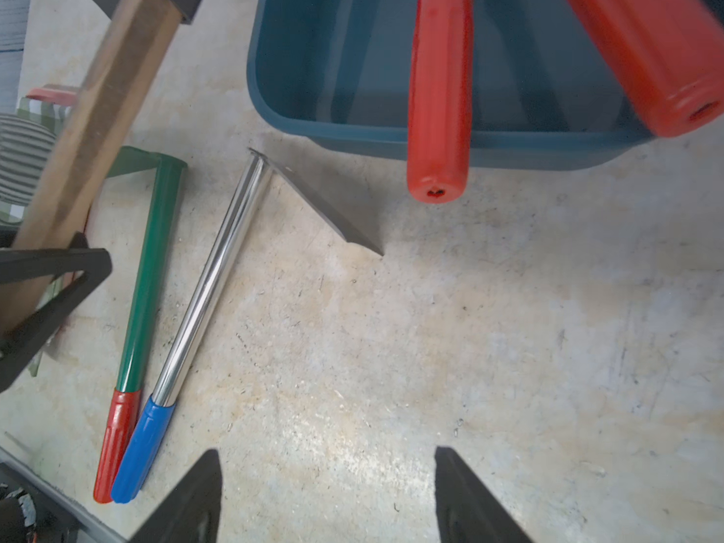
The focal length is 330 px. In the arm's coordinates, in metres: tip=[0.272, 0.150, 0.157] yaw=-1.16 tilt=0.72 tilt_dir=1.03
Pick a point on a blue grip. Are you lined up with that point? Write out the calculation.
Blue grip: pixel (156, 415)
Spot straight below the gripper: (429, 368)
Gap right in the picture ≈ -0.250 m
Gap up in the picture ≈ -0.060 m
Picture right, in the arm's axes = (cos(yaw), sin(yaw)) = (cos(-1.16), sin(-1.16)) = (0.399, -0.917)
Picture up, in the arm's axes = (-sin(yaw), cos(yaw)) = (0.917, 0.399)
Move = gap right × picture right + gap up × picture up = -0.250 × (0.399, -0.917) + (-0.060) × (0.917, 0.399) = (-0.155, 0.205) m
Target = tip + move = (0.272, 0.150) + (-0.155, 0.205) = (0.117, 0.355) m
Length of the move = √((-0.155)² + 0.205²) = 0.257 m
Lined up (within 0.02 m)? 0.257 ≥ 0.02, so no
